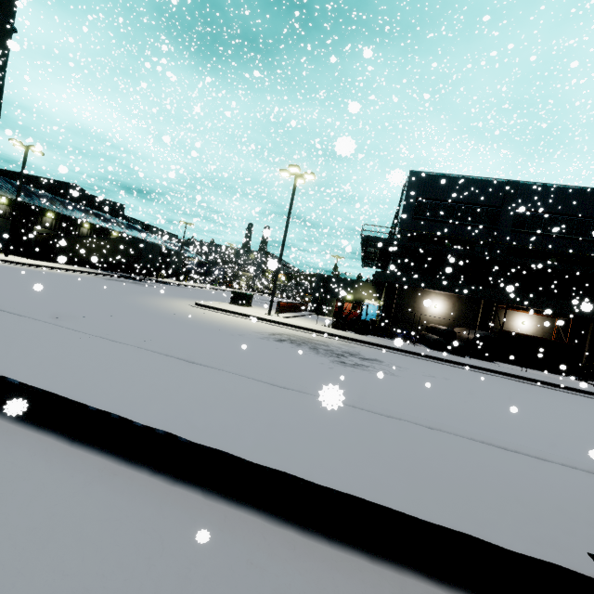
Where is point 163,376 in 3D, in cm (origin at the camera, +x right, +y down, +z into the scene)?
(-218, 130, 487)

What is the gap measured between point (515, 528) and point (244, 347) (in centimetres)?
544

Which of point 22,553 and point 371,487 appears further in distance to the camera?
point 371,487

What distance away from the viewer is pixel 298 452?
335cm

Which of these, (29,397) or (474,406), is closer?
(29,397)

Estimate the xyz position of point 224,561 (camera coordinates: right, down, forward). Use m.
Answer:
(-0.58, 2.11, 2.36)

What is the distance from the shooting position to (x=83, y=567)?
2125mm

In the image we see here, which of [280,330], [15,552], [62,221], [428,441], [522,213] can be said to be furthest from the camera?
[62,221]

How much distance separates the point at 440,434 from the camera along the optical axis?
4766 mm

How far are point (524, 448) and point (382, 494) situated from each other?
347cm

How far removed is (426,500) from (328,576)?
1.17 m

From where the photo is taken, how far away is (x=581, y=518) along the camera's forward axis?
10.4 ft

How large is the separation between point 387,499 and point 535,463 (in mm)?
3144

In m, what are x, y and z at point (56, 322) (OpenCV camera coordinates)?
(-5.54, 0.59, 6.83)

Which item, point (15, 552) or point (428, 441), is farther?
point (428, 441)

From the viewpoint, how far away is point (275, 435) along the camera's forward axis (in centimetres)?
361

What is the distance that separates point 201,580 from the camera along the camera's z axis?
2.20m

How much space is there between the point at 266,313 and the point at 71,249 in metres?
28.3

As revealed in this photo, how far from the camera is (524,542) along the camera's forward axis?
2.61m

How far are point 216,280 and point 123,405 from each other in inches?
3073

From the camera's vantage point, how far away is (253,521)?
284 centimetres

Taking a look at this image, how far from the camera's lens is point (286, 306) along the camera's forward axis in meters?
25.4

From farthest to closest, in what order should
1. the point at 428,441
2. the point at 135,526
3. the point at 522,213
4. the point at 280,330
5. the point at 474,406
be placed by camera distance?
the point at 522,213, the point at 280,330, the point at 474,406, the point at 428,441, the point at 135,526
